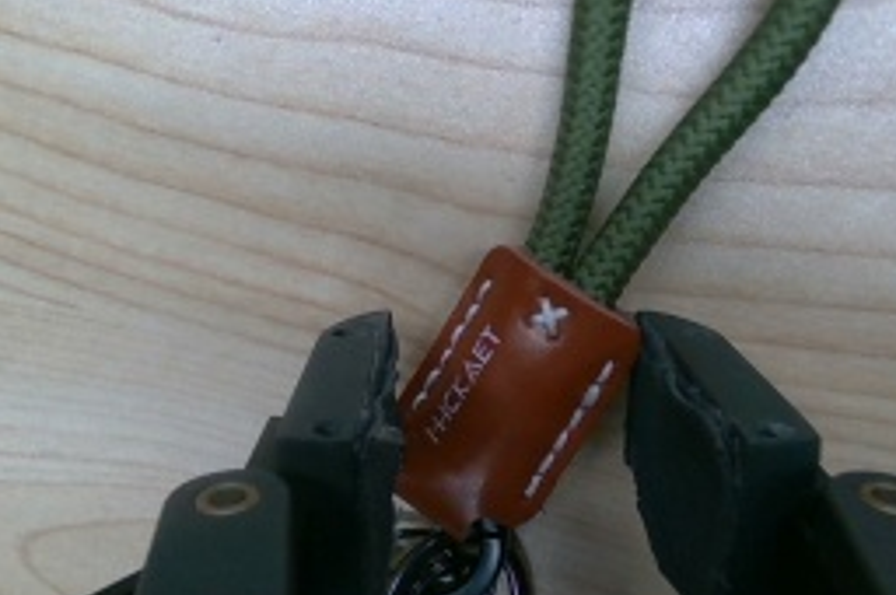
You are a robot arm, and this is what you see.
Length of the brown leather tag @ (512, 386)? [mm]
32 mm.
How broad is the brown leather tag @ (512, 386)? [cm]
2.0 cm.
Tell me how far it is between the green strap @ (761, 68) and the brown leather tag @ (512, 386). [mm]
51 mm.
